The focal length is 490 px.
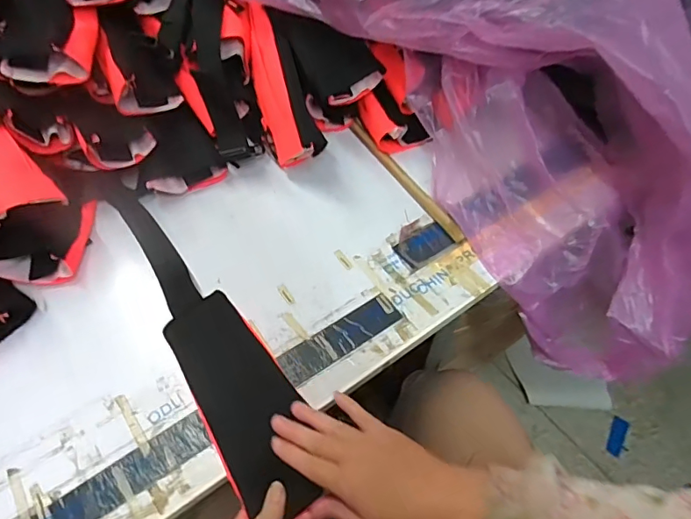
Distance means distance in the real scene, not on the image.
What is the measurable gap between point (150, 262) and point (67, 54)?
24.2cm

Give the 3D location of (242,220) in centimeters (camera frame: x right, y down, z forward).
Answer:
(-13.2, -4.9, 61.4)

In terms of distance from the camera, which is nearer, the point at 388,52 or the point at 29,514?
the point at 29,514

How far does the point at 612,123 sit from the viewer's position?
622mm

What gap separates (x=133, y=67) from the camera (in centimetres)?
59.8

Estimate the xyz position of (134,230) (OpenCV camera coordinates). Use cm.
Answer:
(-26.8, -3.7, 60.0)

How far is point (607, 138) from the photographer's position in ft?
2.064

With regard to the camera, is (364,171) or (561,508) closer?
(561,508)

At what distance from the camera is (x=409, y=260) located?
22.94 inches

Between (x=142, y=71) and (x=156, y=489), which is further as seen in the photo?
(x=142, y=71)

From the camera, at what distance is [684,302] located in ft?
1.865

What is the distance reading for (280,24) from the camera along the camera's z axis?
604 mm

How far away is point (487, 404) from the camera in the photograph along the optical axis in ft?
1.966

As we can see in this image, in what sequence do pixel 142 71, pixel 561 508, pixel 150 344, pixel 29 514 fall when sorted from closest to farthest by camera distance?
1. pixel 561 508
2. pixel 29 514
3. pixel 150 344
4. pixel 142 71

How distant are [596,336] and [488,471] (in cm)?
36.7

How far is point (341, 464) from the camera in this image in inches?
16.08

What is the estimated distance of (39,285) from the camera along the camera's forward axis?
21.48 inches

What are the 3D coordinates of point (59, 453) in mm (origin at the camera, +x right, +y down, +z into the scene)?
(-281, 191, 449)

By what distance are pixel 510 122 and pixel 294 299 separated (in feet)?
1.065

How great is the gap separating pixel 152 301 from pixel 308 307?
0.598 feet

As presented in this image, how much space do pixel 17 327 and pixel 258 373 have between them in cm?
29.4

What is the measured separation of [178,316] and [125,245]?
151mm

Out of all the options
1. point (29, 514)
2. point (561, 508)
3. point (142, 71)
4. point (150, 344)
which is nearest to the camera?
point (561, 508)
